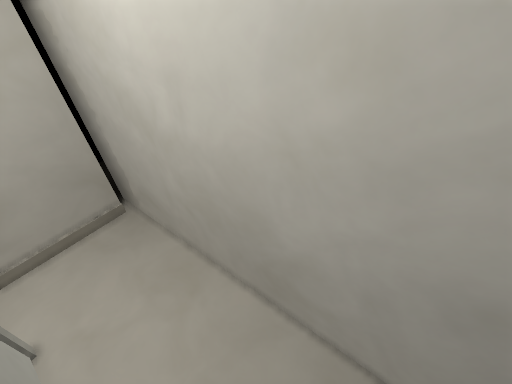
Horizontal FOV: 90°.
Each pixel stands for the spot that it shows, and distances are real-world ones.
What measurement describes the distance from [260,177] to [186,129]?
38.0cm

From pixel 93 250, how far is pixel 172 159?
3.608ft

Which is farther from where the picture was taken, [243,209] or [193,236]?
[193,236]

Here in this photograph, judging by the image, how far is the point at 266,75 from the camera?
0.65 metres

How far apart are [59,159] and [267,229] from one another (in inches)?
58.86

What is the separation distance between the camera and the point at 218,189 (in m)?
1.11

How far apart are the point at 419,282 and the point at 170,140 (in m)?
1.06

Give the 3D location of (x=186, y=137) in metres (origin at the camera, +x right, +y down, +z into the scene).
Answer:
(-0.287, -0.225, 1.049)

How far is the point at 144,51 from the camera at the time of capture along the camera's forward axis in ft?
3.02

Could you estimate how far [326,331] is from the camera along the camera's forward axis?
1.17 m

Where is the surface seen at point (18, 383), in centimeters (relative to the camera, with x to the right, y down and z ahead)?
(-42.9, 34.6, 45.9)

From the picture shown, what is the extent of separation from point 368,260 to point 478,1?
62.6cm

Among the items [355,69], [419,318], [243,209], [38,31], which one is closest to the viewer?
[355,69]

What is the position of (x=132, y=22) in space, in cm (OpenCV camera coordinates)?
(-42.5, -58.3, 87.5)

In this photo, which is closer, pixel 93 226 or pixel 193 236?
pixel 193 236

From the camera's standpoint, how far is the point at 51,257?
1.78m

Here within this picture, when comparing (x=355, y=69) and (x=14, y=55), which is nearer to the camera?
(x=355, y=69)

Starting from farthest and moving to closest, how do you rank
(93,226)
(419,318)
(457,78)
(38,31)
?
(93,226), (38,31), (419,318), (457,78)

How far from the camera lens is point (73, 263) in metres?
1.73

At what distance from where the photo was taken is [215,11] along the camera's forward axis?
64.2 centimetres

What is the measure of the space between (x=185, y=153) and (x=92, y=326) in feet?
3.59

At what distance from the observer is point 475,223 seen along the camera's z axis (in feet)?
1.71

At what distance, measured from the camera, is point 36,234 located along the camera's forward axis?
168.4cm
